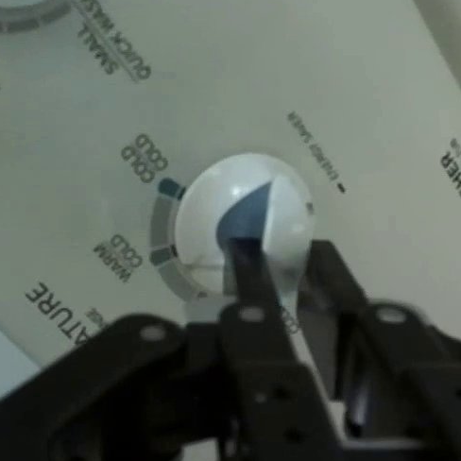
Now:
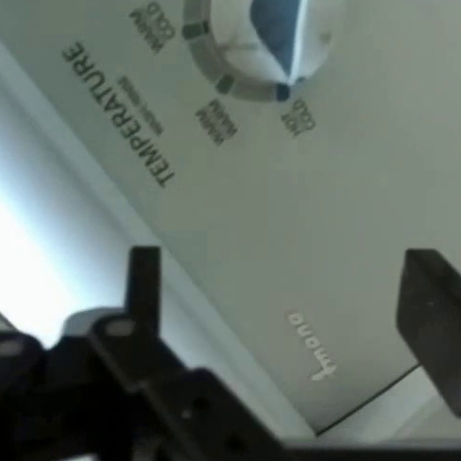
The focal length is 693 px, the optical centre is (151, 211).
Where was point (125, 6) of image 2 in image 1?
[87, 243]
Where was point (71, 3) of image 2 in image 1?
[30, 248]
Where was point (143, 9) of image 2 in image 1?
[106, 243]
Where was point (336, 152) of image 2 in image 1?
hidden
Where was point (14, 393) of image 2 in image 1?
on the gripper
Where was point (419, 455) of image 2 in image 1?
on the gripper
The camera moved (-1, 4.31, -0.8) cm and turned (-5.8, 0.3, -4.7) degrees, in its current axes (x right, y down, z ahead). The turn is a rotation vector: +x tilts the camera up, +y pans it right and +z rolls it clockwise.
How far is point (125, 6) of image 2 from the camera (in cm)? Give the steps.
Match in image 1: (87, 243)
Lens distortion: small
With the camera's turn undone = (87, 243) rotated by (5.8, -0.3, 4.7) degrees = (84, 167)
Shift in y = 167 - 6 = 161 px
Pixels from centre = 167 - 211 = -44 px
Depth = (focal length * move down - pixels from centre * move ahead) / shift = (693 * 4.31 - (-44) * (-0.8)) / 161 = (2986.83 - 35.2) / 161 = 2951.63 / 161 = 18.3 cm
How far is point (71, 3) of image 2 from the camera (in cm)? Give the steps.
Match in image 1: (30, 248)
Lens distortion: small
With the camera's turn undone = (30, 248) rotated by (5.8, -0.3, 4.7) degrees = (26, 168)
Shift in y = 168 - 3 = 165 px
Pixels from centre = 168 - 211 = -43 px
Depth = (focal length * move down - pixels from centre * move ahead) / shift = (693 * 4.31 - (-43) * (-0.8)) / 165 = (2986.83 - 34.4) / 165 = 2952.43 / 165 = 17.9 cm
